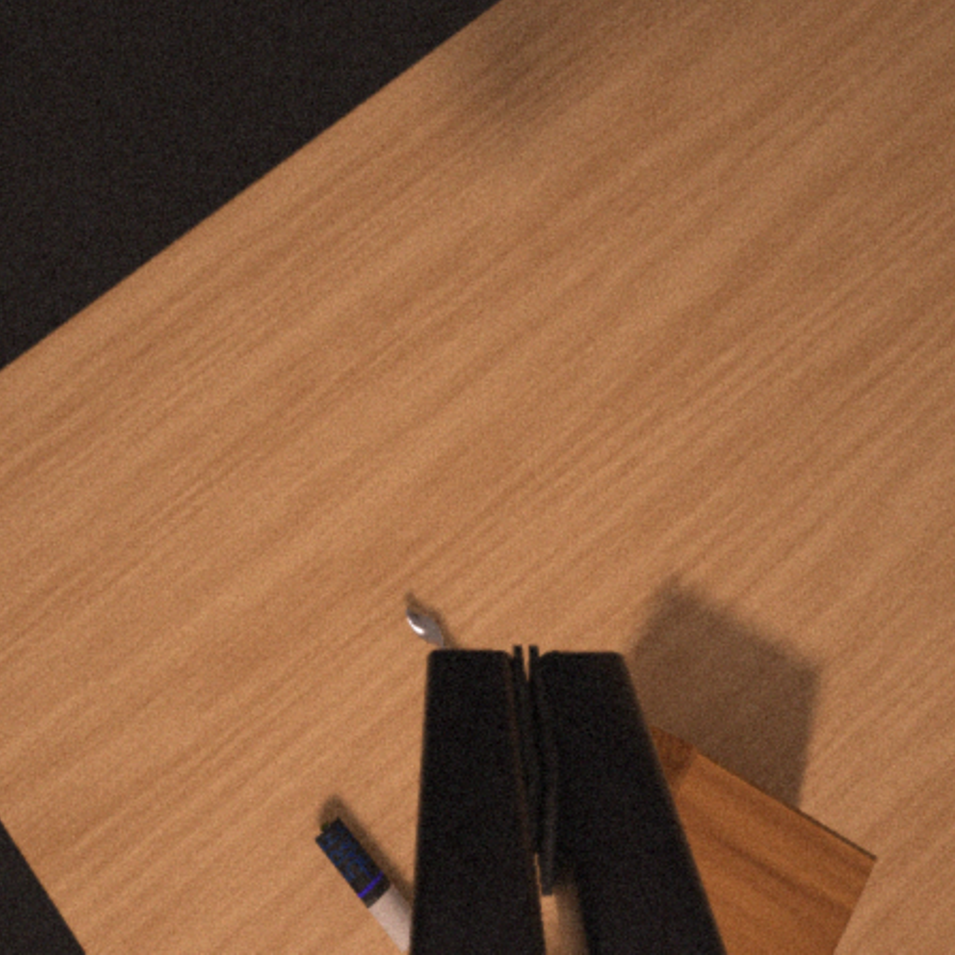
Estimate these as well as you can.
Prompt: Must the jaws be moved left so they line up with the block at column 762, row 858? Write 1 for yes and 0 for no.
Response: 0

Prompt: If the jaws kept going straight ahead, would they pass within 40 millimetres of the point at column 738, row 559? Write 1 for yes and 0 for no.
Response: 0

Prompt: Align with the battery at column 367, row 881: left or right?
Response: Left

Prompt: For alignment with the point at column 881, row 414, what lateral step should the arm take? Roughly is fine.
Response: Right: 146 millimetres

